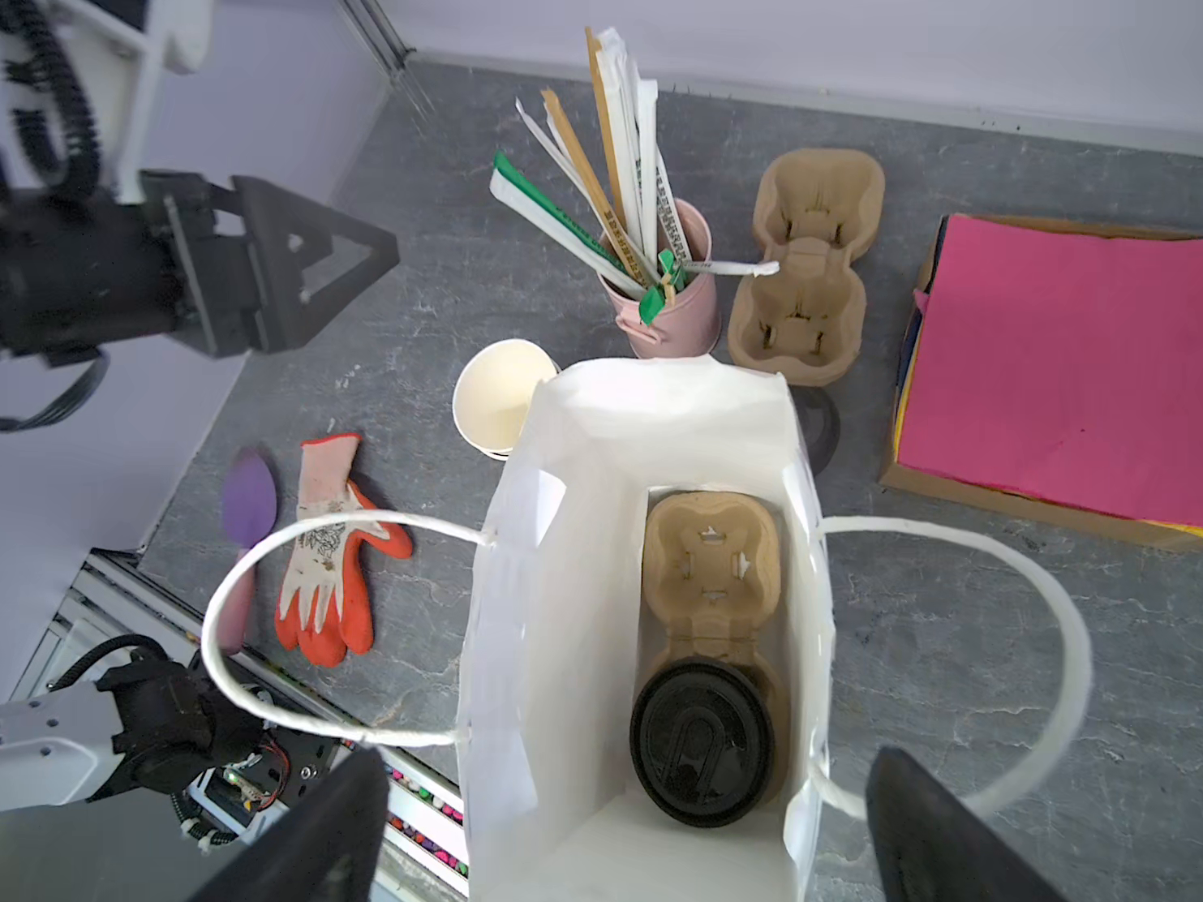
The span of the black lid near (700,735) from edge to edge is 3.3 in.
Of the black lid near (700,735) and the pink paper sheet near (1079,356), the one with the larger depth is the pink paper sheet.
